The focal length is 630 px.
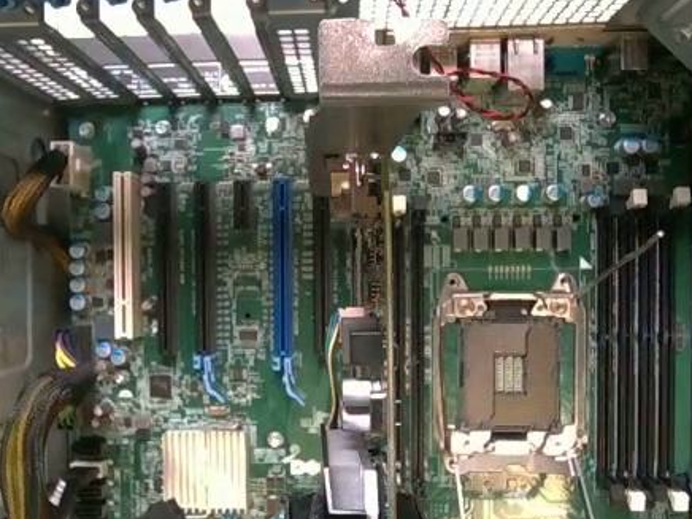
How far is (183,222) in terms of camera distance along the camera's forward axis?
32.8cm

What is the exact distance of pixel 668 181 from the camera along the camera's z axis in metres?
0.327

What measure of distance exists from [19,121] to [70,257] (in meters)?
0.075

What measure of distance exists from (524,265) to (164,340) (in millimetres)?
190

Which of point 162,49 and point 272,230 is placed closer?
point 162,49

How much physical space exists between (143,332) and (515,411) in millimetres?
198

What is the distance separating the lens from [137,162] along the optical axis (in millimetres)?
329

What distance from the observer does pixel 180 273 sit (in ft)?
1.076

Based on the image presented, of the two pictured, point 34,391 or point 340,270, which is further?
point 340,270

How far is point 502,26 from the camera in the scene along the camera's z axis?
0.964 feet

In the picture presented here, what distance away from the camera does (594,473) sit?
0.325m

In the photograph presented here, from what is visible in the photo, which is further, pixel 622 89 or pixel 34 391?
pixel 622 89

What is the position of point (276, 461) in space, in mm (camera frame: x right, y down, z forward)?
(-37, 107, 325)

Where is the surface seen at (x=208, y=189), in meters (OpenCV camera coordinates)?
(-0.071, -0.036, 0.319)

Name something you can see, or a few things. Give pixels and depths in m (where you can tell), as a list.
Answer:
- green motherboard (543,130): 0.329 m
- gpu (353,370)

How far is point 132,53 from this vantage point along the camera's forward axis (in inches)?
10.10

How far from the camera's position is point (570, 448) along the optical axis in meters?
0.323

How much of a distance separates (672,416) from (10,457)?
310mm
